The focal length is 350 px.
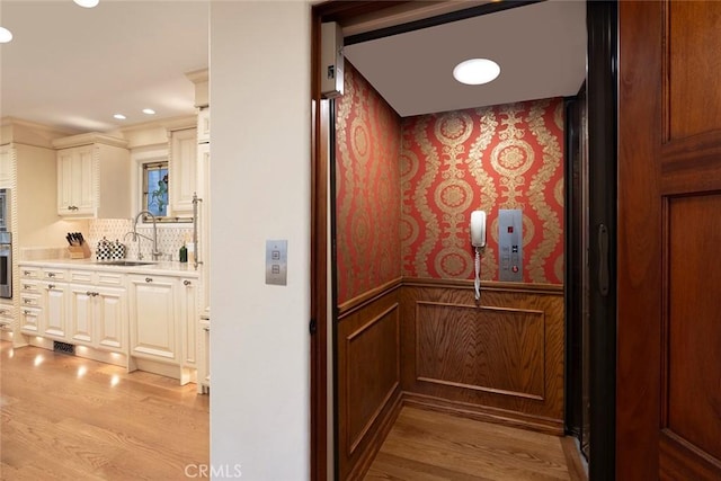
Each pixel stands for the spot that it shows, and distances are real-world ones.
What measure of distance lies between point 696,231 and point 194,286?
9.59 feet

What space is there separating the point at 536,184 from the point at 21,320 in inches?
205

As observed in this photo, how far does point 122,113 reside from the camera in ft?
11.5

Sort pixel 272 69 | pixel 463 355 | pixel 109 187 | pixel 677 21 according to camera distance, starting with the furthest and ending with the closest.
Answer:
1. pixel 109 187
2. pixel 463 355
3. pixel 272 69
4. pixel 677 21

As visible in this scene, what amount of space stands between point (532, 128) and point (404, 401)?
2.09 meters

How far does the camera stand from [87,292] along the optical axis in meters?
3.34

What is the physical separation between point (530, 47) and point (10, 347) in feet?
18.1

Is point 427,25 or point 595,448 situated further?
point 427,25

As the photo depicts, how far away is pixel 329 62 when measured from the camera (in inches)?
47.4

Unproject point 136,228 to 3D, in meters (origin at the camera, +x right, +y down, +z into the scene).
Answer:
(-2.58, -0.14, 4.05)

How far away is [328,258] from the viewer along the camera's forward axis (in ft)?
4.46

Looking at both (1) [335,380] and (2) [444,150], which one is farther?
(2) [444,150]

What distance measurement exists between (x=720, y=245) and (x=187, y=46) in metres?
2.72

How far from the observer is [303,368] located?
1.16 meters

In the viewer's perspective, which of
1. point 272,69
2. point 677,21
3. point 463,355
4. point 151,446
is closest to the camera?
point 677,21

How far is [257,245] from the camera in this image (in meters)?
1.22

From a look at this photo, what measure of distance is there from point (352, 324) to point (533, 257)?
4.37ft

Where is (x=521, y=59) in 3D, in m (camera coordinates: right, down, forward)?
(0.78, -0.89, 1.72)

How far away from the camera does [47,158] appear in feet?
13.1

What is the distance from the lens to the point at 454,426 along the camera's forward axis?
2.31m

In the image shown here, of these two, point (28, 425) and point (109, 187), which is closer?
point (28, 425)

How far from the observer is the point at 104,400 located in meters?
2.61

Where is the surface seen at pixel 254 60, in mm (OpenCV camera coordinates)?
(-369, -624, 1219)
